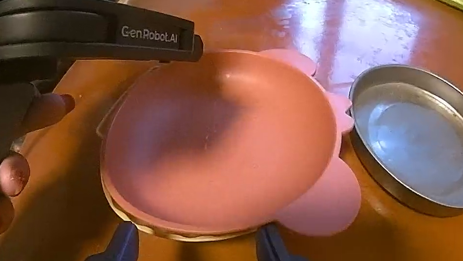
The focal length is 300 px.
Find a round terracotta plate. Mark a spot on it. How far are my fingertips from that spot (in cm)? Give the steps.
Where the fingertips would meet: pixel (203, 232), depth ~ 12.9 cm
Round terracotta plate: pixel (220, 139), depth ~ 19.1 cm
Ahead = object depth - fingertip depth = 19.1 - 12.9 = 6.2 cm
Right of the fingertips ~ 1.2 cm
Down from the fingertips ~ -4.3 cm
Total distance = sqrt(ahead**2 + right**2 + down**2) = sqrt(6.2**2 + 1.2**2 + (-4.3)**2) = 7.6 cm
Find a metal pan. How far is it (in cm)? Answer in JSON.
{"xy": [425, 139], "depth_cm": 18.1}
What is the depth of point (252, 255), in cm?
15.5
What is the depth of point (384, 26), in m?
0.286
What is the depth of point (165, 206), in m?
0.161
